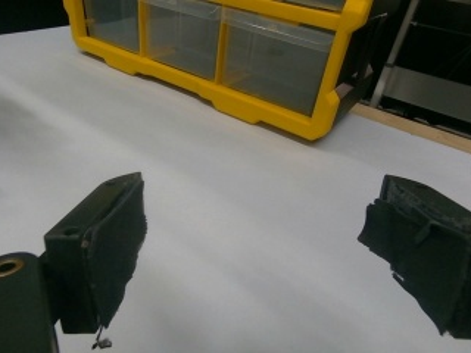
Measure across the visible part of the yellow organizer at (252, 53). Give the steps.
Physical size ≈ 30.8 cm
Edges: (119, 69), (367, 69)
Size in the image = 367 − 119 = 248 px
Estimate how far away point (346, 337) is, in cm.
16.7
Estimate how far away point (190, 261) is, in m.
0.197
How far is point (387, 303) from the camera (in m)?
0.186
